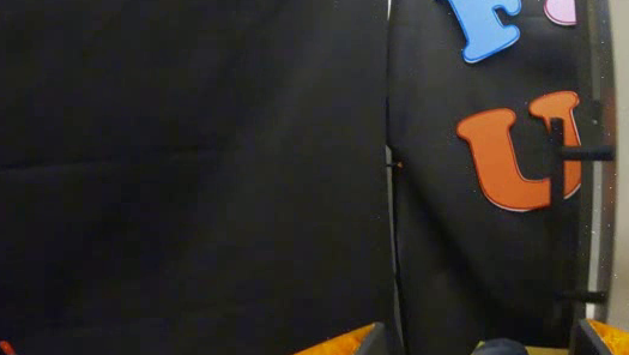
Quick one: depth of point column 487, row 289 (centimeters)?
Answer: 75 cm
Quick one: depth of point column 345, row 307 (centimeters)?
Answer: 80 cm
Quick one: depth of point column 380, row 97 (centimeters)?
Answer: 82 cm
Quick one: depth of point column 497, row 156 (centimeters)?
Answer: 71 cm
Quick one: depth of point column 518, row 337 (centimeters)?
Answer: 72 cm
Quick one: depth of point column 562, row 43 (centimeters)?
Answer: 60 cm
